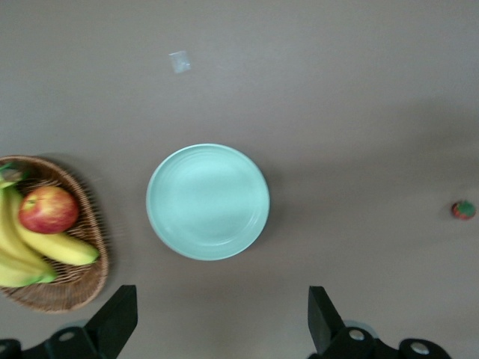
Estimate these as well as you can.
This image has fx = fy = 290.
With a single light equally far from each, which of the red-yellow apple or the pale mint-green plate seen at [208, 194] would shade a bigger patch of the surface behind it?
The pale mint-green plate.
If each had a box made to fit it snugly and you swapped their boxes, which would rattle around loosely, the pale mint-green plate seen at [208, 194] or the red-yellow apple?
The red-yellow apple.
If the arm reached for the image centre instead of the yellow banana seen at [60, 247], which way would it need to shift to reach the yellow banana, right or left?
Left.
Is the yellow banana most distant from the right or left edge of the photo?
Right.
One statement says the red-yellow apple is right of the image centre; another says it is left. Which should be accepted, the first or the second?
The second.
